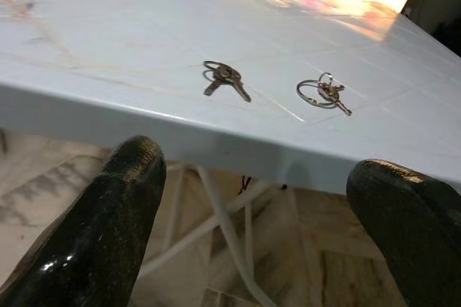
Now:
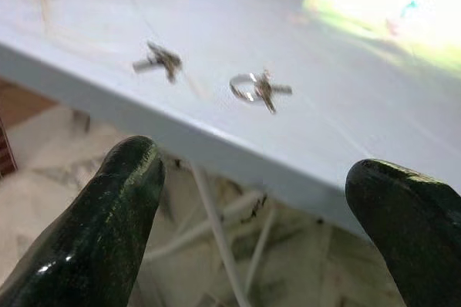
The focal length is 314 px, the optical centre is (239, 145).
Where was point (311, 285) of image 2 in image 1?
[294, 249]
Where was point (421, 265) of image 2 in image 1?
on the gripper
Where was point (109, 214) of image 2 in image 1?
on the gripper
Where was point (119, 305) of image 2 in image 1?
on the gripper
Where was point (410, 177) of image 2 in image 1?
on the gripper
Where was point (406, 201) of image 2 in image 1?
on the gripper
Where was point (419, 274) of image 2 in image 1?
on the gripper
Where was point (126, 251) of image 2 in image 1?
on the gripper
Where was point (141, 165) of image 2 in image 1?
on the gripper
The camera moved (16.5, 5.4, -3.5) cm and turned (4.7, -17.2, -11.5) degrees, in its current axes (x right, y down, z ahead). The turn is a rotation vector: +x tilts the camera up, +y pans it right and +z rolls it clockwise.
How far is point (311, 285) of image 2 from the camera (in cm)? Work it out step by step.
In image 1: (294, 249)
Lens distortion: small
Corrected for the turn = (294, 249) rotated by (-4.7, 17.2, 11.5) degrees = (374, 311)
Disparity in x = 374 - 311 = 63 px
Pixels from centre = 374 - 239 = 135 px
Depth = (focal length · move right - pixels from centre · move ahead) / disparity = (314 · 16.5 - 135 · (-3.5)) / 63 = (5181 - (-472.5)) / 63 = 5653.5 / 63 = 89.7 cm
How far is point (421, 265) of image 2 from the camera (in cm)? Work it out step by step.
In image 1: it moves with the camera, so can't triangulate
Depth by eye ≈ 7.0 cm
